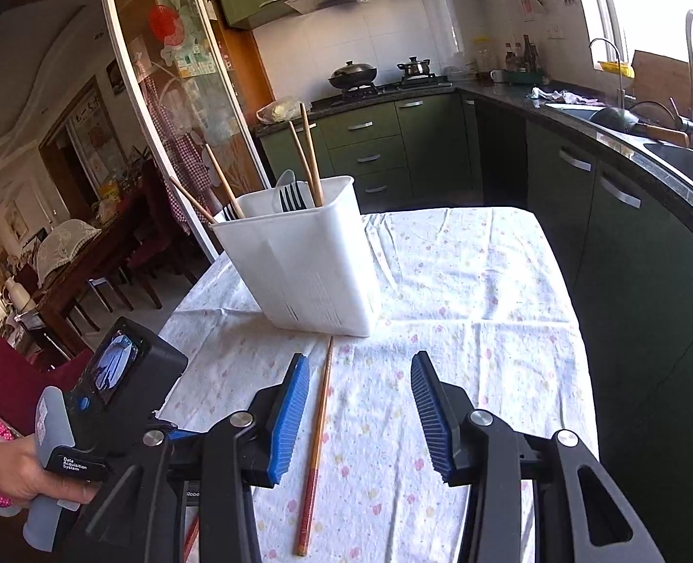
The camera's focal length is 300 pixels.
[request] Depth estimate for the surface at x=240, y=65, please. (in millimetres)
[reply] 1575 mm
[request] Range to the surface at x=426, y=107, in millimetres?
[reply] 1505 mm
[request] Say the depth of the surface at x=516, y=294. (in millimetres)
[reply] 299 mm
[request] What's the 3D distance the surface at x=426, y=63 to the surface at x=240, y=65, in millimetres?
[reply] 1240 mm
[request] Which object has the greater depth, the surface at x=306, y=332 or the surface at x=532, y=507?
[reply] the surface at x=306, y=332
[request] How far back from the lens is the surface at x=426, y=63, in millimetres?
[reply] 1530 mm
